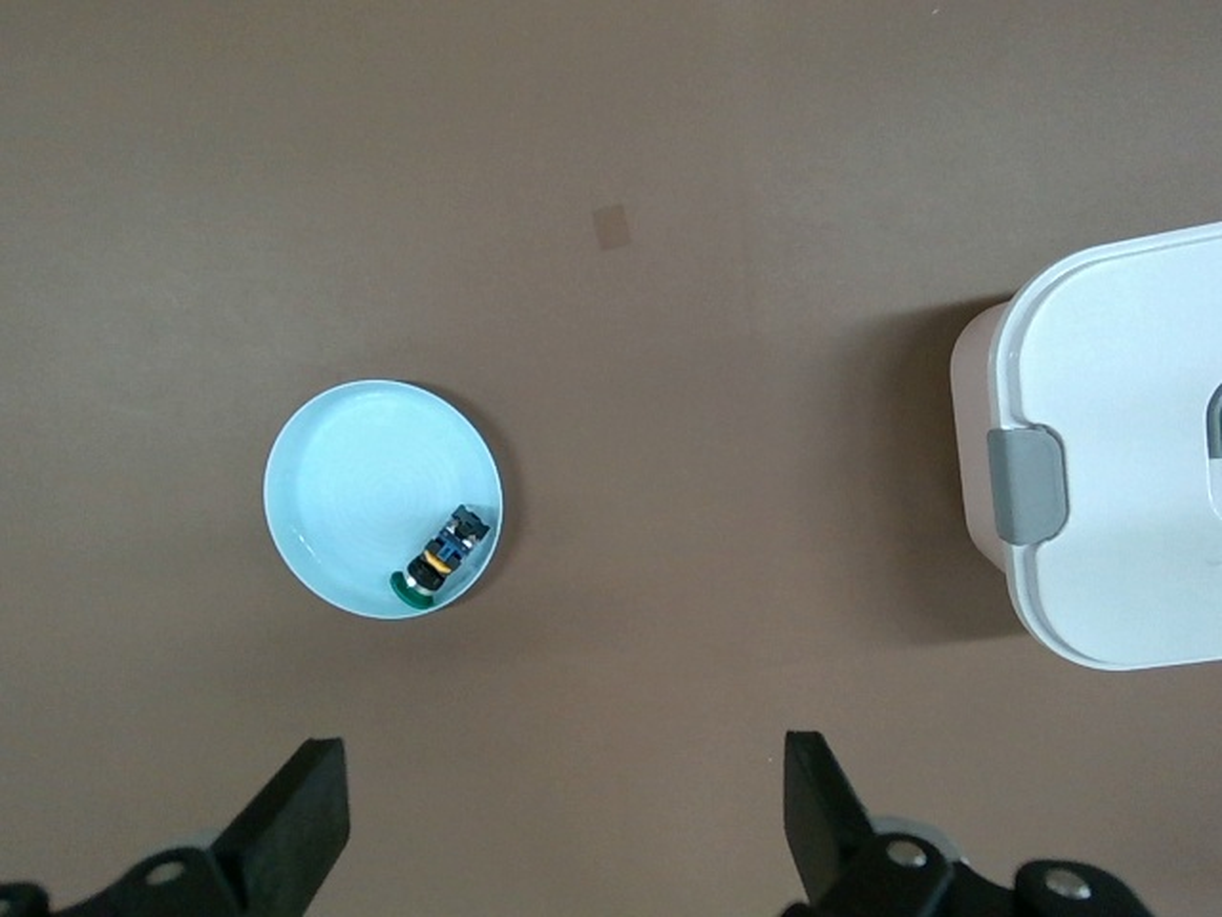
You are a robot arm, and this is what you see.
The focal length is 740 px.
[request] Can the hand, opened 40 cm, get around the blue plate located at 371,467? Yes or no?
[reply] Yes.
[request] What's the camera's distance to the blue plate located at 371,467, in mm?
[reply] About 575 mm.
